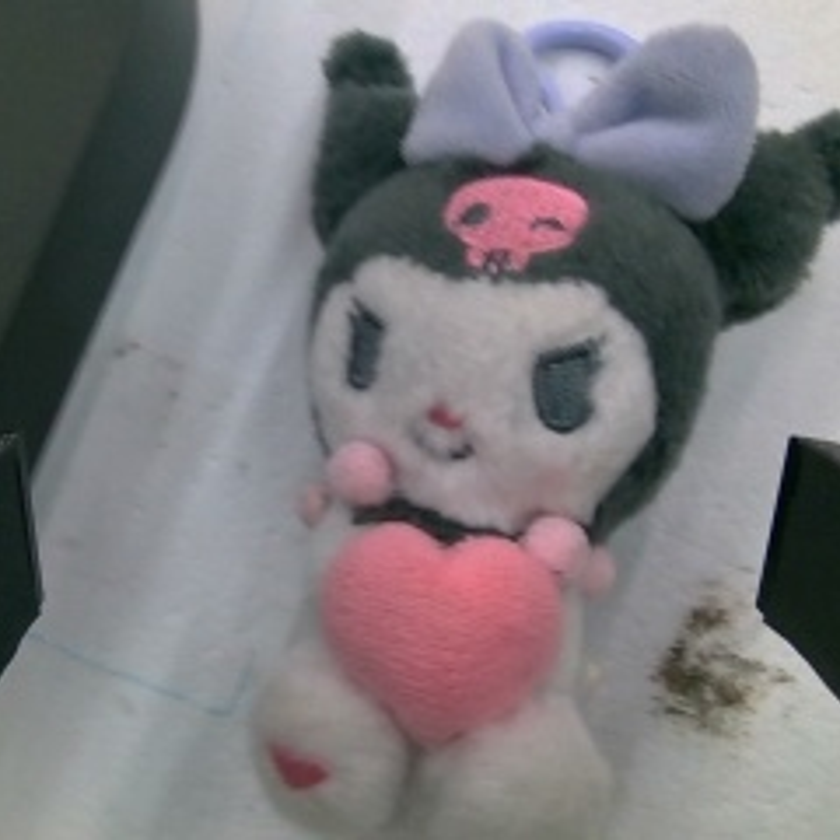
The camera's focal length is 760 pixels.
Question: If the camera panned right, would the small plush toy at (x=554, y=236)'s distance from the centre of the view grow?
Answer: no

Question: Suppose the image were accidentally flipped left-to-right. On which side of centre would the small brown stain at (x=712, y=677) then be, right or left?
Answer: left

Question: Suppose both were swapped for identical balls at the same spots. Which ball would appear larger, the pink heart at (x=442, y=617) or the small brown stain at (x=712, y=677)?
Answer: the pink heart

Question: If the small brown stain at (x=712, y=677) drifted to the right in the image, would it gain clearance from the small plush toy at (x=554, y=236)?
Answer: yes

